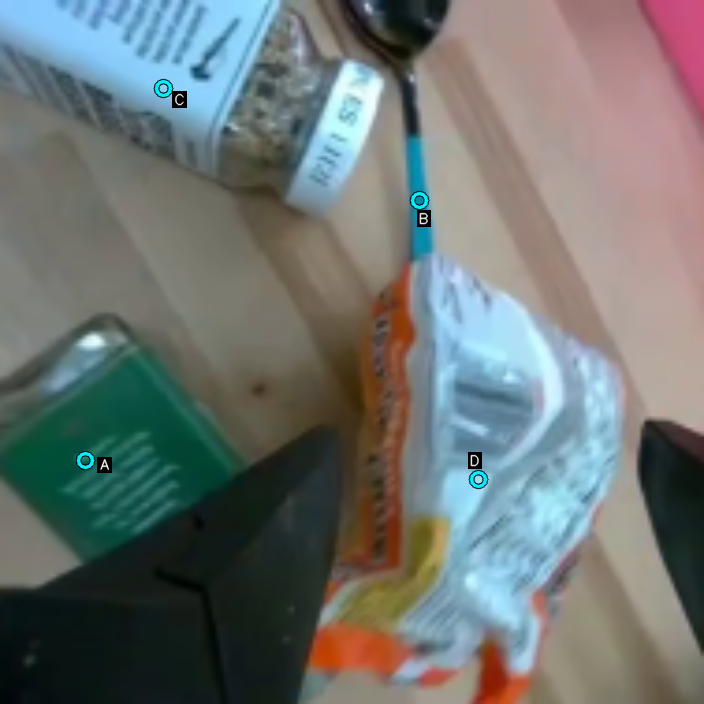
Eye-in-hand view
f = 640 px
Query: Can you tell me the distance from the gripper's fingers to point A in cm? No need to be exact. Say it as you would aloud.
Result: Ten centimetres
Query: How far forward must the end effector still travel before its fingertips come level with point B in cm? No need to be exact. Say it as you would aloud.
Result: Thirteen centimetres
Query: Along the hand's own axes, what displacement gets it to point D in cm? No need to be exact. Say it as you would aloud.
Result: Left zero centimetres / down three centimetres / forward three centimetres
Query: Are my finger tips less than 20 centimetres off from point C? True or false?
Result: True
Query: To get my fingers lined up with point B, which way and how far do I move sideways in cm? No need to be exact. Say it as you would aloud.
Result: Left two centimetres
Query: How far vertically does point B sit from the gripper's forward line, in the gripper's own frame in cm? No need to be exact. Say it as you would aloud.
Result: Up three centimetres
